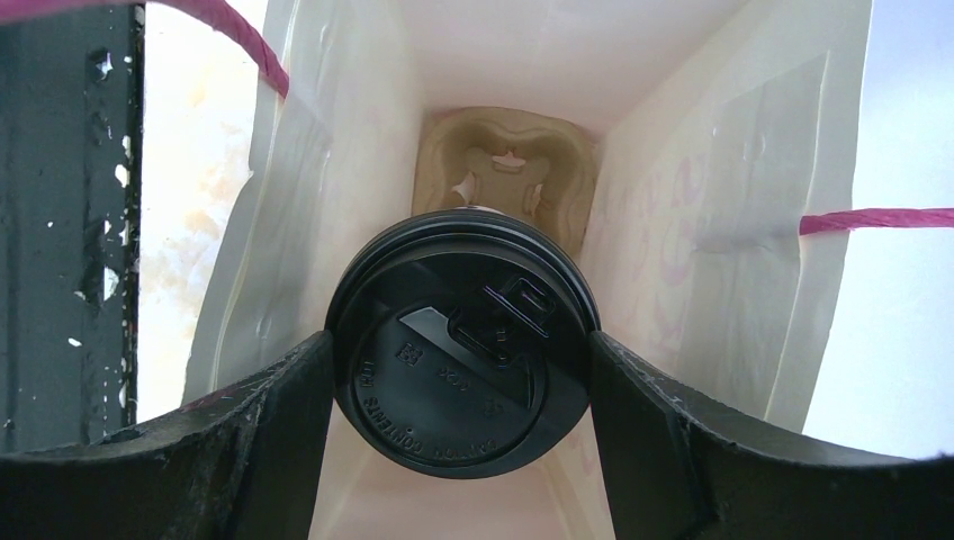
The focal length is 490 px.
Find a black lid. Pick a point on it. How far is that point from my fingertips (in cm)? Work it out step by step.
Where the fingertips would meet: at (464, 340), depth ≈ 14.9 cm
Black lid: at (461, 312), depth ≈ 13.7 cm
Forward = object depth - fingertip depth = 13.7 - 14.9 = -1.2 cm
Right of the fingertips ≈ 0.0 cm
Down from the fingertips ≈ -1.0 cm
Distance = sqrt(forward^2 + right^2 + down^2) = sqrt((-1.2)^2 + 0.0^2 + (-1.0)^2) = 1.6 cm
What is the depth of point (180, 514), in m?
0.063
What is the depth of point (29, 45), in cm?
24.3
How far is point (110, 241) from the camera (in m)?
0.269
